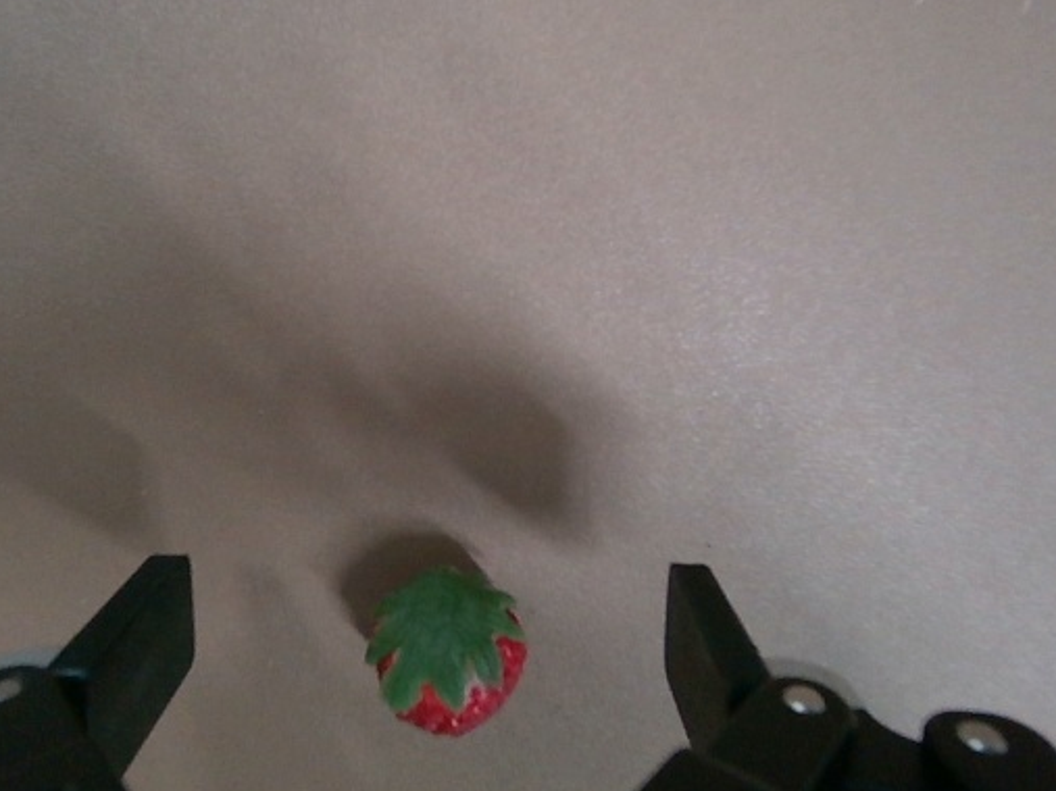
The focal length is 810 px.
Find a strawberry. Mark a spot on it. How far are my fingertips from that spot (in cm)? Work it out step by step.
Where the fingertips would meet: pixel (430, 611), depth ≈ 16.4 cm
Strawberry: pixel (448, 642), depth ≈ 15.8 cm
Forward = object depth − fingertip depth = 15.8 − 16.4 = -0.6 cm
Right of the fingertips ≈ 0.4 cm
Down from the fingertips ≈ 0.3 cm
Straight-line distance = √(forward² + right² + down²) = √((-0.6)² + 0.4² + 0.3²) = 0.8 cm
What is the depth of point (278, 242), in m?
0.159
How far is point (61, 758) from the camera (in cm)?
8.6
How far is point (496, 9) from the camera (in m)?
0.153
